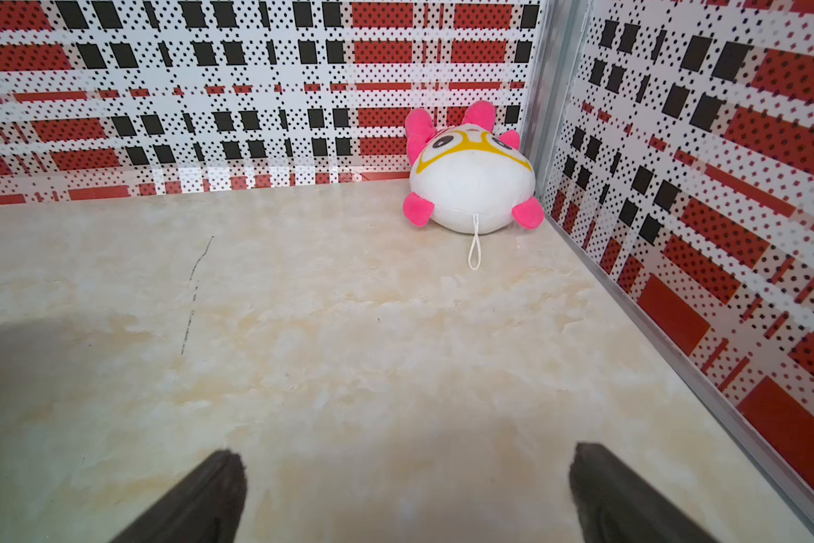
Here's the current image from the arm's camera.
Operator: Shift needed to aim at the pink-and-white plush toy at (472, 177), excluding any forward motion?
[A] left: 2.5 in, up: 0.7 in [B] right: 2.5 in, up: 0.7 in
Robot: B
Operator: Compute the distance along the gripper's forward axis from the finger tips to the pink-and-white plush toy at (472, 177).
[A] 17.0 in [B] 10.5 in
Robot: B
